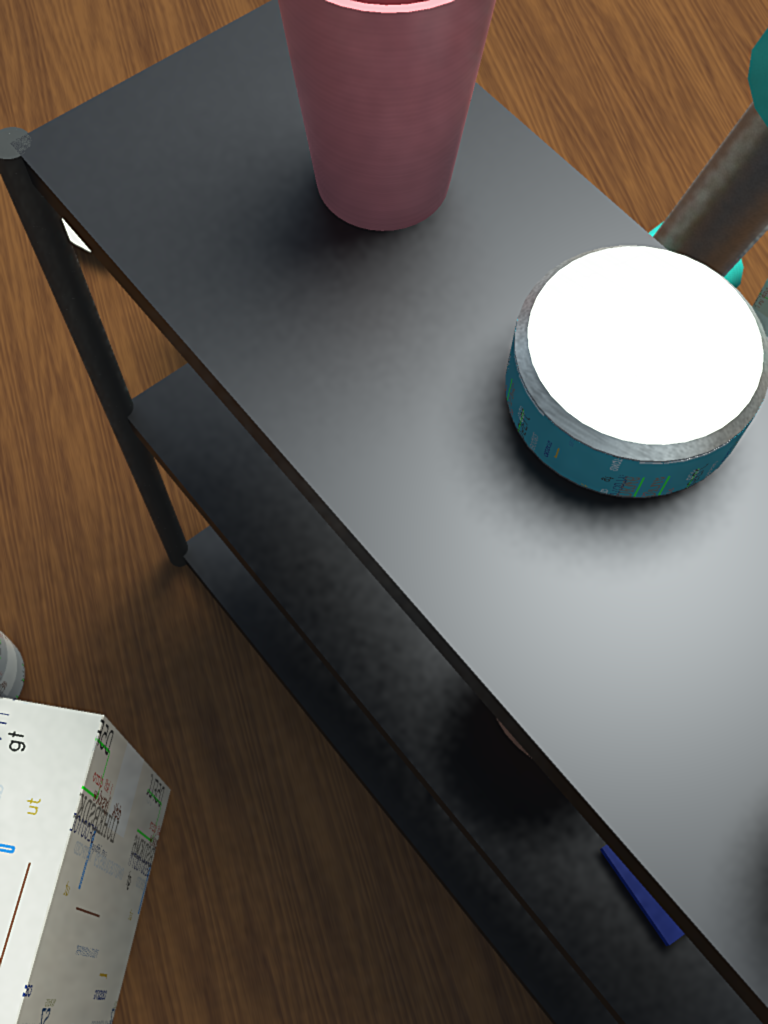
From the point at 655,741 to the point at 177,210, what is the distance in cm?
26.4

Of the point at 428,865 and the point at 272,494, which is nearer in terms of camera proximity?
the point at 272,494

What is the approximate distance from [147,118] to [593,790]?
313mm

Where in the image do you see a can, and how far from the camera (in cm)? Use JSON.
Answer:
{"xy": [635, 370], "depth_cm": 34.9}

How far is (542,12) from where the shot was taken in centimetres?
107.7

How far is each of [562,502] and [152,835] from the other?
46.5 centimetres

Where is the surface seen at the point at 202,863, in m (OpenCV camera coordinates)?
(-0.123, 0.239, 0.730)

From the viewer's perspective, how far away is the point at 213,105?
44.1 cm

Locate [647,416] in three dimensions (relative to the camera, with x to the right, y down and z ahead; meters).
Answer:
(0.084, -0.030, 0.341)

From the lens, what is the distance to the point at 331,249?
41.1 centimetres

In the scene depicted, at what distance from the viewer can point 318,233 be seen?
1.359 ft

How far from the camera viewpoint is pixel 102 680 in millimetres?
782

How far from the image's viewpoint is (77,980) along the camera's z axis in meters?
0.59

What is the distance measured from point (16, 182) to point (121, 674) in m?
0.43

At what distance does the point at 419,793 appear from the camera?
0.73m

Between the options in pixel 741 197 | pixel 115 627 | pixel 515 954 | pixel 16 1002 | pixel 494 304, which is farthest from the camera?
pixel 115 627

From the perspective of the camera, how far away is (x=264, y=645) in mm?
778

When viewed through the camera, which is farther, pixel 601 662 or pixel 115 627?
pixel 115 627
